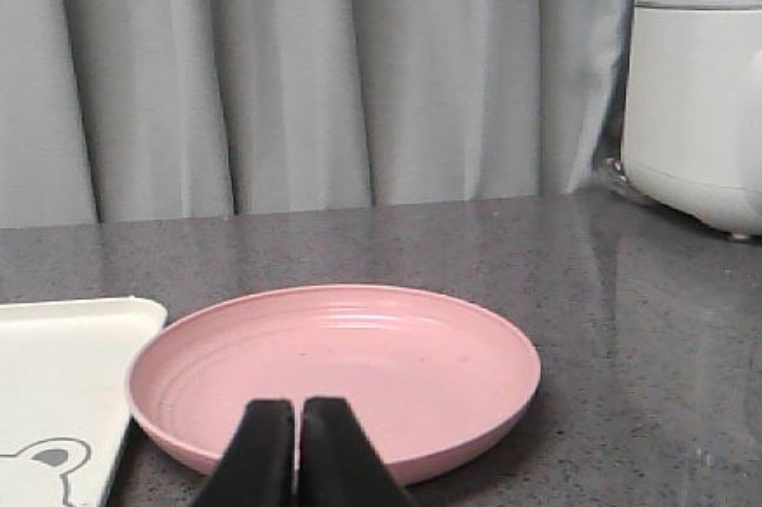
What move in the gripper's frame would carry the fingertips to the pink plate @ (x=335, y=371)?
right: 0.9 inches, then down: 6.0 inches, then forward: 11.8 inches
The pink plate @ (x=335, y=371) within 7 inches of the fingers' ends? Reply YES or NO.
NO
